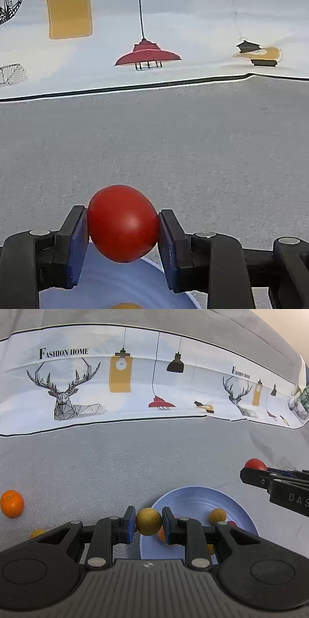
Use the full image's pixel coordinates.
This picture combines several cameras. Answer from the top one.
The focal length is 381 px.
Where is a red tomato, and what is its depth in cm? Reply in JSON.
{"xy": [122, 223], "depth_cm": 13.6}
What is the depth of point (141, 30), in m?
0.518
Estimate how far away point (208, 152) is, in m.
0.356
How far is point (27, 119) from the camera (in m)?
0.408
